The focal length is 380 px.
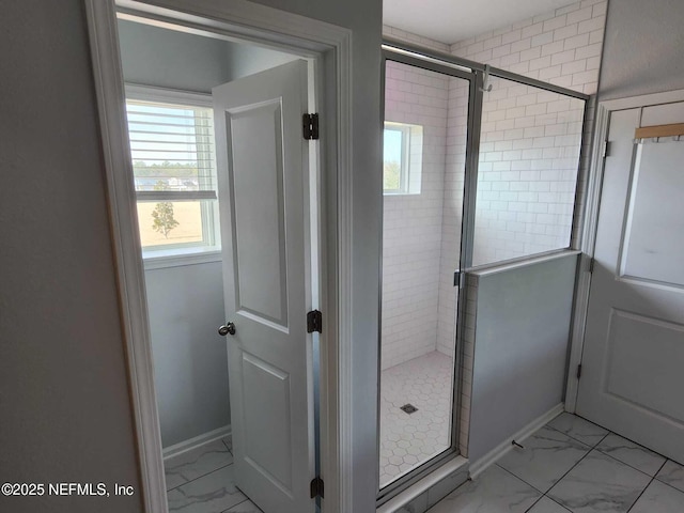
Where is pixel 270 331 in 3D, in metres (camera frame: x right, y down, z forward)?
(-0.30, 0.32, 1.62)

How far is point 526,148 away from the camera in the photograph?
111 inches

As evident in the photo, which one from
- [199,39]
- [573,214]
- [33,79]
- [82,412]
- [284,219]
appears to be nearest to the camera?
[33,79]

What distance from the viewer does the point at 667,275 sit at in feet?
7.06

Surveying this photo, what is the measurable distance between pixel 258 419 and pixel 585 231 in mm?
2306

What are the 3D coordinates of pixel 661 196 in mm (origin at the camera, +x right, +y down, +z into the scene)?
(1793, -339, 2133)

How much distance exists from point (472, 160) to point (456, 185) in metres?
0.80

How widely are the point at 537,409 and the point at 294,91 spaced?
96.0 inches

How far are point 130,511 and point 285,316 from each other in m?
0.77

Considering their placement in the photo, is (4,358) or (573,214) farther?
(573,214)

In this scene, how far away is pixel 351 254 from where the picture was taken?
1.38 meters

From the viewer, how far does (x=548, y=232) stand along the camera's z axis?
2.71m

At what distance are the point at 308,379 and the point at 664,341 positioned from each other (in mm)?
2111

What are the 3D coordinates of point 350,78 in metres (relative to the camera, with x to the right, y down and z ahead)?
(0.03, -0.59, 1.26)

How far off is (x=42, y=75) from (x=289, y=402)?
1349 millimetres

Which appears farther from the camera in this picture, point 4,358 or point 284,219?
point 284,219

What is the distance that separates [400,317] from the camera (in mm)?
3277

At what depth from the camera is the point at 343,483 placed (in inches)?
59.9

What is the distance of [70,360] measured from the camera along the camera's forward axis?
34.7 inches

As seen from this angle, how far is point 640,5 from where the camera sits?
6.97ft

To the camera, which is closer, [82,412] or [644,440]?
[82,412]

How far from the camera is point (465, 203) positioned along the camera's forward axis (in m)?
1.91

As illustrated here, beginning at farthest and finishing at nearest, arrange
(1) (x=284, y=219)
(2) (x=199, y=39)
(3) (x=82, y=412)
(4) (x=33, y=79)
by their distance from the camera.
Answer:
(2) (x=199, y=39) → (1) (x=284, y=219) → (3) (x=82, y=412) → (4) (x=33, y=79)
